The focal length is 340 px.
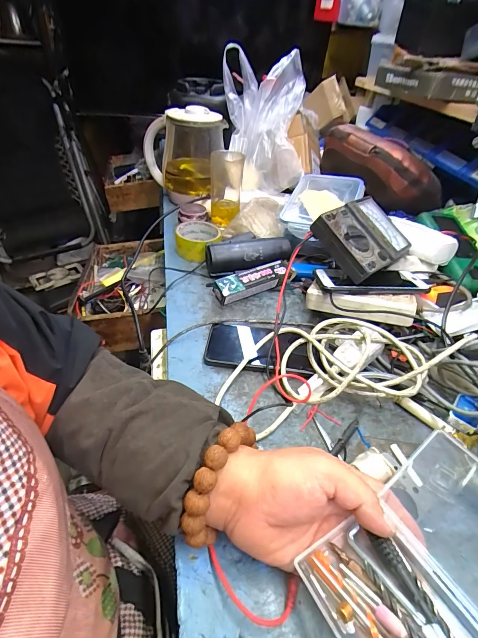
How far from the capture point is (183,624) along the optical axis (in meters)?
0.26

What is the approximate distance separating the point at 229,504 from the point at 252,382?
186 millimetres

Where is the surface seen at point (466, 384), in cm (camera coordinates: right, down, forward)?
(28.7, 8.2, 42.8)

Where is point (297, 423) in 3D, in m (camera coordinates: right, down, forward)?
(0.068, 0.122, 0.399)

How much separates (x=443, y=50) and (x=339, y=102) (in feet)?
1.37

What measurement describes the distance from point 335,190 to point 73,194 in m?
1.47

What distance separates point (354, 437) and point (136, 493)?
23.7 centimetres

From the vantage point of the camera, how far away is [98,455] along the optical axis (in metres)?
0.31

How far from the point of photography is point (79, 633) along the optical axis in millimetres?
252

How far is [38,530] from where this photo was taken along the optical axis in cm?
21.5

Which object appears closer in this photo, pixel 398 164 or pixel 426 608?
pixel 426 608

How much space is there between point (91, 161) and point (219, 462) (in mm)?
1781

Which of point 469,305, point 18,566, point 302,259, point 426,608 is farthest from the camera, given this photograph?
point 302,259

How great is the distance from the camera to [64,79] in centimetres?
149.0

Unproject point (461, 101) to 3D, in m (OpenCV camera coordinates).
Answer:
(0.425, -0.415, 0.648)

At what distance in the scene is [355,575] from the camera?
24.7cm

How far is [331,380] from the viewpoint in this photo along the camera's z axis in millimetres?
426

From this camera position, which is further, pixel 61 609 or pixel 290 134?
pixel 290 134

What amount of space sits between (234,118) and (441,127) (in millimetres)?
462

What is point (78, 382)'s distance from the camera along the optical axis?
0.33 meters

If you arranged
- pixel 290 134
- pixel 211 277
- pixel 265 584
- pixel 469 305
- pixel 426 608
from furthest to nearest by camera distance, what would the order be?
pixel 290 134 → pixel 211 277 → pixel 469 305 → pixel 265 584 → pixel 426 608

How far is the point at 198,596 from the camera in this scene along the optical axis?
0.881 feet
